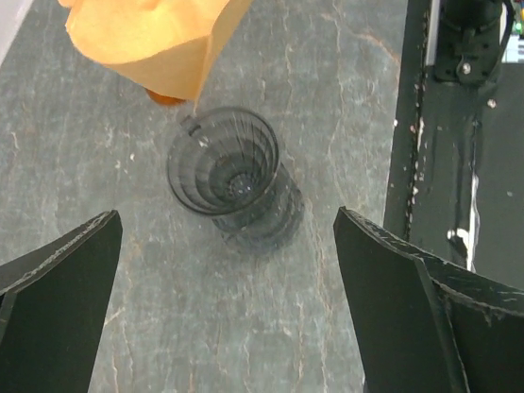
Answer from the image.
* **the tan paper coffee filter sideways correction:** 3.8 centimetres to the left
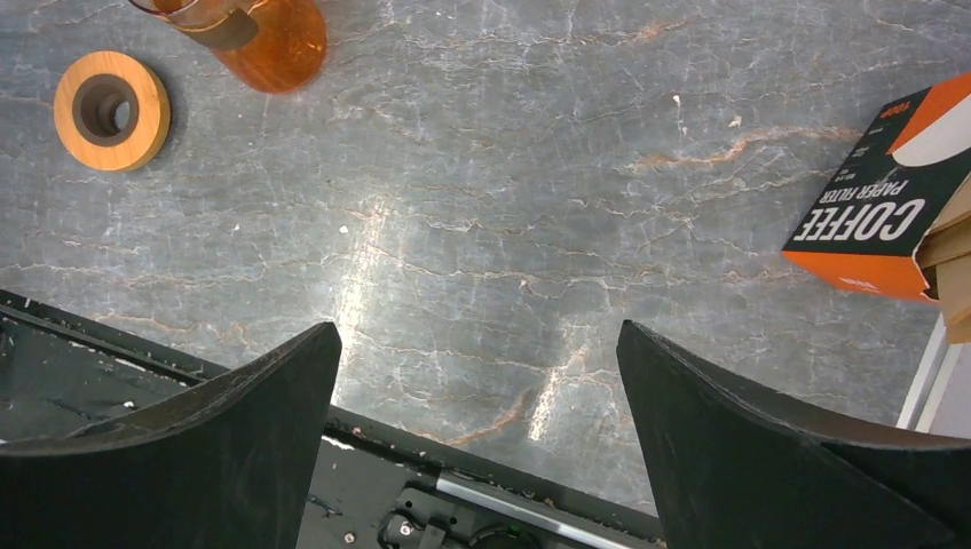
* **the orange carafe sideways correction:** 15.2 centimetres to the left
